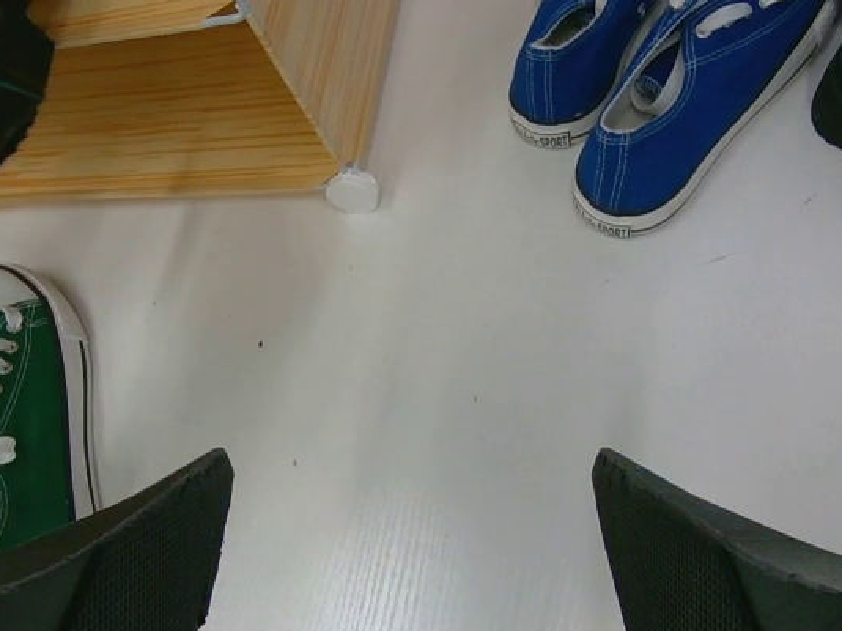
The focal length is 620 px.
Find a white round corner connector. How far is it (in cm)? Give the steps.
Location: (351, 189)
Endpoints: (326, 190), (380, 190)
Apparent span = 380 - 326 = 54 px
True span: about 3.7 cm
Distance = focal length * true span / apparent span = 620 * 3.7 / 54 = 42.5 cm
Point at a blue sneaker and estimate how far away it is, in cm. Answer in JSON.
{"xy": [715, 59], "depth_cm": 34.1}
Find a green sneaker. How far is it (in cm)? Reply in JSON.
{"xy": [8, 428], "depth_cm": 38.8}
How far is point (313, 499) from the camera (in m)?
0.376
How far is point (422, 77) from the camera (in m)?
0.460
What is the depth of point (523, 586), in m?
0.330
